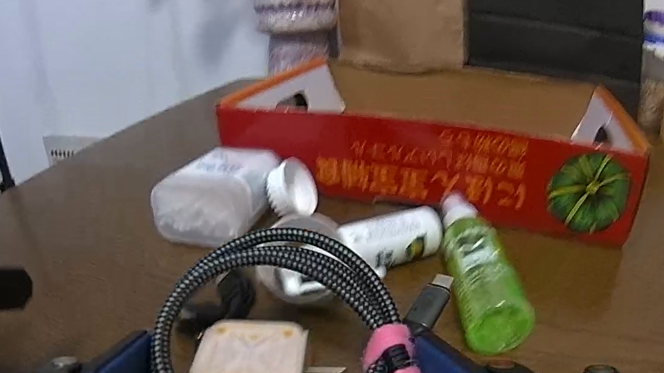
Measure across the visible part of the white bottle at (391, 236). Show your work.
Real size: about 3.0 cm
Edge pixels: (386, 215), (398, 265)
Size in the image = sqrt((398 - 386)^2 + (265 - 215)^2) = 51 px
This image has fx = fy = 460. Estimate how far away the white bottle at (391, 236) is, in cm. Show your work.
Depth = focal length * real size / size in the image = 460 * 3.0 / 51 = 27.1 cm
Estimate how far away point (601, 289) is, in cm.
22.7
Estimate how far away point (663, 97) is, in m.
0.456
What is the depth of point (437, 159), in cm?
29.7
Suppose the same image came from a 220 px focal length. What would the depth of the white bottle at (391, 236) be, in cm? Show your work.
Depth = focal length * real size / size in the image = 220 * 3.0 / 51 = 12.9 cm
